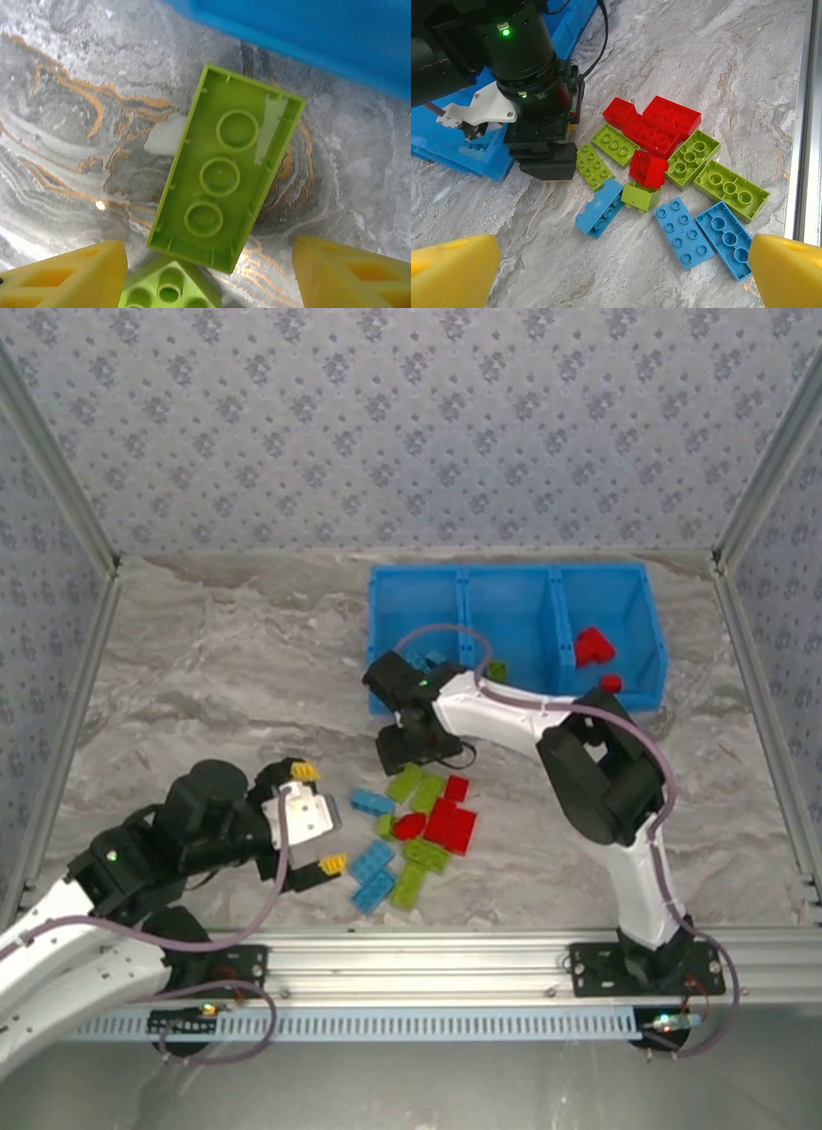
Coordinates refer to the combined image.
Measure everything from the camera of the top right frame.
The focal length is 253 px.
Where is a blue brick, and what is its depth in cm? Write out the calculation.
Pixel: (687, 231)
Edge pixels: (666, 203), (700, 263)
Apparent size = √((700 - 666)² + (263 - 203)²) = 69 px
Physical size ≈ 6.3 cm
Depth = focal length · physical size / apparent size = 253 · 6.3 / 69 = 23.1 cm
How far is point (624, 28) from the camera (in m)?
0.438
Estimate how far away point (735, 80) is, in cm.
32.5
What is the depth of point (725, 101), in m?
0.315
